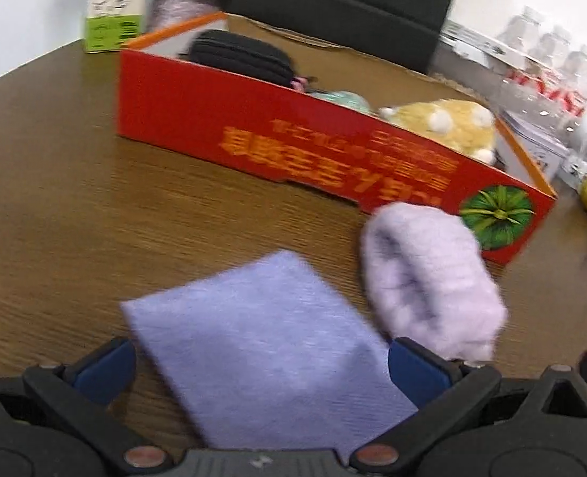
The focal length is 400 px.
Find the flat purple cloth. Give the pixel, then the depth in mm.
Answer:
(269, 356), 164 mm

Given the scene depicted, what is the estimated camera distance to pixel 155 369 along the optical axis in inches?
5.84

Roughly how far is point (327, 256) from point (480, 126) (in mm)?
155

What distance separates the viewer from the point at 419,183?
25.3 centimetres

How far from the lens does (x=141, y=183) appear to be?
237mm

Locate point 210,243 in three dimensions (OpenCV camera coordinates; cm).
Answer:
(-4.5, 0.3, 21.4)

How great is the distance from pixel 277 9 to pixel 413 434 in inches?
18.54

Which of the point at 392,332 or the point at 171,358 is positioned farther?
the point at 392,332

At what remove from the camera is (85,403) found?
7.1 centimetres

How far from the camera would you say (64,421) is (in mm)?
64

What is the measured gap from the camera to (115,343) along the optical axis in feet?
0.389

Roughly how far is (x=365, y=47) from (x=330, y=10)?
6.2 cm

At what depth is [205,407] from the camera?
135 millimetres

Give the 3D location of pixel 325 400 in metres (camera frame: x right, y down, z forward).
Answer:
(0.014, 0.066, 0.154)

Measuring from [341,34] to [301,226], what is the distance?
0.995 ft

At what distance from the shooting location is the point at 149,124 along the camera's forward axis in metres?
0.261

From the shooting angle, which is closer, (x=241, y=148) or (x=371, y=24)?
(x=241, y=148)

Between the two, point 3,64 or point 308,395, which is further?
point 3,64
